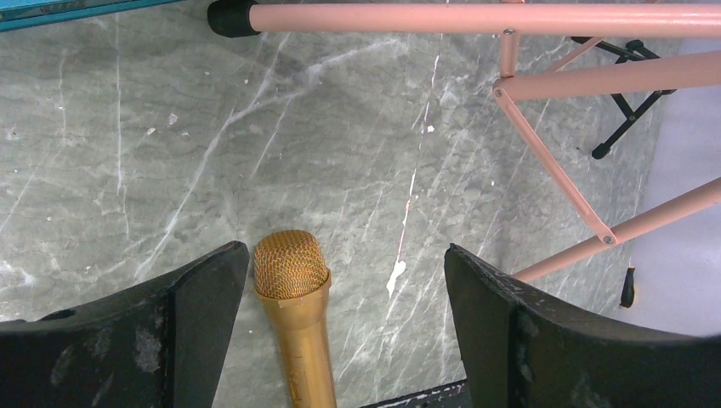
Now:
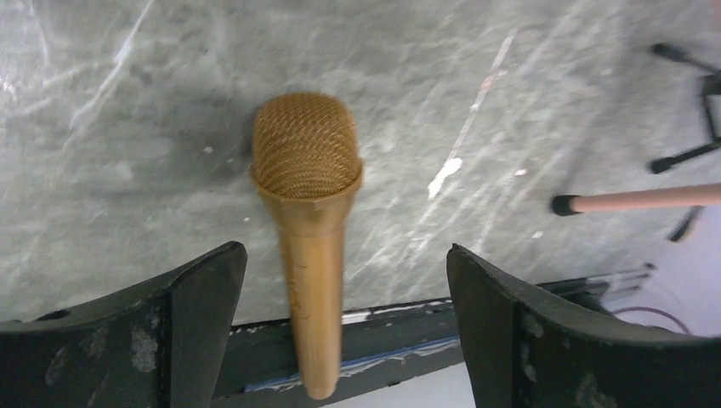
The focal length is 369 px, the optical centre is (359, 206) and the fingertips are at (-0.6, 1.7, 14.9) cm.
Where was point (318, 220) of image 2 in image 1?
[305, 313]
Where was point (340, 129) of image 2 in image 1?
[310, 248]
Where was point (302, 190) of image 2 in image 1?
[290, 292]
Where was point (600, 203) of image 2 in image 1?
[534, 272]
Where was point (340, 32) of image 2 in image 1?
[301, 191]
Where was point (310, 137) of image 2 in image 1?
[292, 256]
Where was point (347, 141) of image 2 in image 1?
[316, 255]
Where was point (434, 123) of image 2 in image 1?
[377, 238]
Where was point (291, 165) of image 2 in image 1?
[281, 276]
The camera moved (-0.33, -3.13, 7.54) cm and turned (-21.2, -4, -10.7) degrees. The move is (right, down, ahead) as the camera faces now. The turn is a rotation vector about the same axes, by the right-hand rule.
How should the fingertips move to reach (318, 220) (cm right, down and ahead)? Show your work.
In image 1: (305, 313)
Lens distortion: small
Without the rotation = (305, 313) rotated by (21.2, 4, 10.7) degrees = (327, 165)
Disparity in y = 165 - 220 = -55 px
Pixels from centre = 165 - 206 = -41 px
Depth = (focal length * move down - pixels from centre * move ahead) / disparity = (369 * (-3.13) - (-41) * 7.54) / (-55) = (-1154.97 - (-309.14)) / (-55) = -845.83 / (-55) = 15.4 cm
Right of the camera = (x - centre x) * depth / focal length = (318 - 359) * 15.4 / 369 = -1.7 cm
Down from the camera = (y - centre y) * depth / focal length = (220 - 206) * 15.4 / 369 = 0.6 cm
Offset = (right, down, depth) - fingertips = (-1.7, 0.6, 15.4) - (-0.6, 1.7, 14.9) = (-1.1, -1.1, 0.5) cm
Between the fingers? maybe
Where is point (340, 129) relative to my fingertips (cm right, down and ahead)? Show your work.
In image 1: (310, 248)
Lens distortion: small
Without the rotation = (310, 248) rotated by (21.2, 4, 10.7) degrees = (341, 102)
Disparity in y = 102 - 129 = -27 px
Pixels from centre = 102 - 206 = -104 px
Depth = (focal length * move down - pixels from centre * move ahead) / disparity = (369 * (-3.13) - (-104) * 7.54) / (-27) = (-1154.97 - (-784.16)) / (-27) = -370.81 / (-27) = 13.7 cm
Right of the camera = (x - centre x) * depth / focal length = (340 - 359) * 13.7 / 369 = -0.7 cm
Down from the camera = (y - centre y) * depth / focal length = (129 - 206) * 13.7 / 369 = -2.9 cm
Offset = (right, down, depth) - fingertips = (-0.7, -2.9, 13.7) - (-0.6, 1.7, 14.9) = (-0.1, -4.6, -1.2) cm
Between the fingers? no
